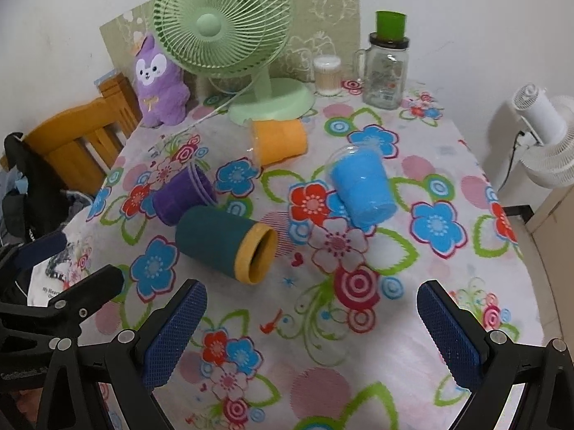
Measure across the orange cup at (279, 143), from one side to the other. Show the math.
Real size ≈ 6.0 cm
Edge pixels: (276, 120), (282, 161)
Size in pixels = √((282 − 276)² + (161 − 120)²) = 41 px
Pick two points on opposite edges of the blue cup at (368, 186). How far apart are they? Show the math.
Real size ≈ 5.9 cm
Edge pixels: (340, 199), (387, 178)
Size in pixels = √((387 − 340)² + (199 − 178)²) = 51 px
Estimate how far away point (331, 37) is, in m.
0.454
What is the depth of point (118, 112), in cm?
48.2
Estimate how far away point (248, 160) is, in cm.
38.9
